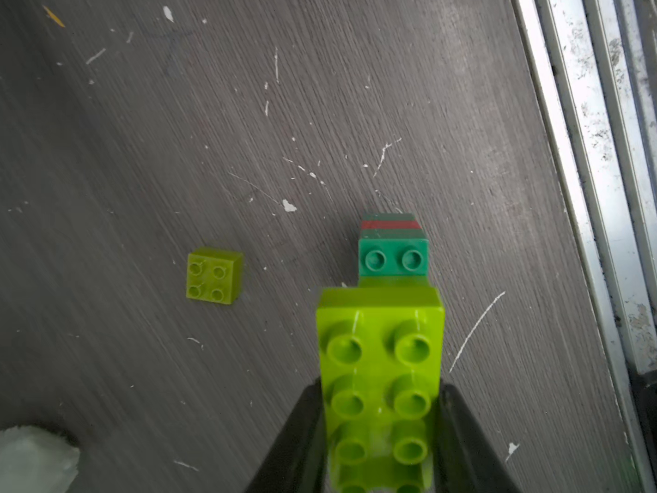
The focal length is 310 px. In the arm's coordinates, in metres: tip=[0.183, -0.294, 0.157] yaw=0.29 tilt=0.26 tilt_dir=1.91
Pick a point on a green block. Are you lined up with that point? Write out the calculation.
Green block: pixel (214, 265)
Going straight down, the gripper lands at: (374, 404)
Gap right in the picture ≈ -0.116 m
Gap up in the picture ≈ 0.001 m
Picture right, in the arm's axes = (cos(yaw), sin(yaw)) = (cos(0.29), sin(0.29)) = (0.958, 0.286)
Picture up, in the arm's axes = (-sin(yaw), cos(yaw)) = (-0.286, 0.958)
Move = gap right × picture right + gap up × picture up = -0.116 × (0.958, 0.286) + 0.001 × (-0.286, 0.958) = (-0.111, -0.032) m
Goal = tip + move = (0.183, -0.294) + (-0.111, -0.032) = (0.072, -0.326) m
Distance to move = √((-0.111)² + (-0.032)²) = 0.116 m
Lined up (within 0.02 m)? 0.116 ≥ 0.02, so no
